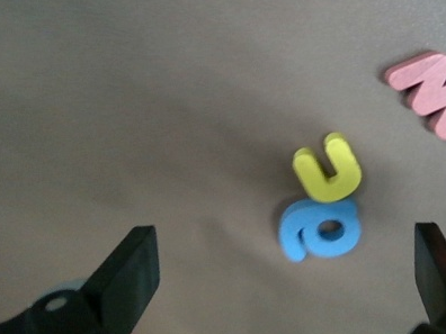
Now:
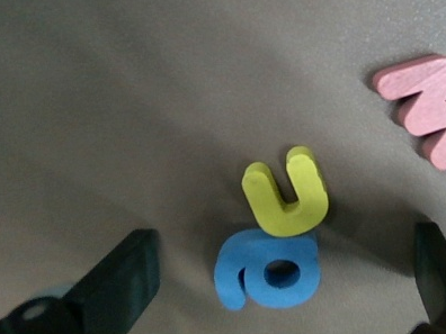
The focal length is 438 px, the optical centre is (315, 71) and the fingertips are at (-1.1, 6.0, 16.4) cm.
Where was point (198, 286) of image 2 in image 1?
[267, 245]
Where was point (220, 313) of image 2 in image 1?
[286, 265]
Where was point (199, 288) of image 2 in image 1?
[268, 246]
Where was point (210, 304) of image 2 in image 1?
[277, 258]
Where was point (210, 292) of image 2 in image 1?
[277, 249]
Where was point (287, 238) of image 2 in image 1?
[331, 203]
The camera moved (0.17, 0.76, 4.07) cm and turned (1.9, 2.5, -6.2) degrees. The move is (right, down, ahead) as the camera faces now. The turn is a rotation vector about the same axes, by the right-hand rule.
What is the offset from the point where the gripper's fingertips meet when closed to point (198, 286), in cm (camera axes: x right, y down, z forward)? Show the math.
Match in image 1: (267, 245)
Lens distortion: small
Corrected for the turn = (267, 245) rotated by (-1.9, -2.5, 6.2) degrees = (227, 256)
Parallax in y = 256 - 286 = -30 px
Pixels from centre = 256 - 71 = 185 px
Depth = (focal length * move down - pixels from centre * move ahead) / parallax = (438 * 0.76 - 185 * 4.07) / (-30) = (332.88 - 752.95) / (-30) = -420.07 / (-30) = 14.0 cm
Right of the camera = (x - centre x) * depth / focal length = (198 - 315) * 14.0 / 438 = -3.7 cm
Down from the camera = (y - centre y) * depth / focal length = (286 - 71) * 14.0 / 438 = 6.9 cm
From the fingertips = (right, down, depth) - fingertips = (-3.7, 6.9, 14.0) - (-1.1, 6.0, 16.4) = (-2.6, 0.9, -2.4) cm
Would closing now pinch that exact spot? maybe
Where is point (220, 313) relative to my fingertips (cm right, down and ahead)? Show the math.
Match in image 1: (286, 265)
Lens distortion: small
Corrected for the turn = (286, 265) rotated by (-1.9, -2.5, 6.2) degrees = (244, 278)
Parallax in y = 278 - 313 = -35 px
Pixels from centre = 278 - 71 = 207 px
Depth = (focal length * move down - pixels from centre * move ahead) / parallax = (438 * 0.76 - 207 * 4.07) / (-35) = (332.88 - 842.49) / (-35) = -509.61 / (-35) = 14.6 cm
Right of the camera = (x - centre x) * depth / focal length = (220 - 315) * 14.6 / 438 = -3.2 cm
Down from the camera = (y - centre y) * depth / focal length = (313 - 71) * 14.6 / 438 = 8.1 cm
From the fingertips = (right, down, depth) - fingertips = (-3.2, 8.1, 14.6) - (-1.1, 6.0, 16.4) = (-2.1, 2.1, -1.8) cm
Would closing now pinch that exact spot? no
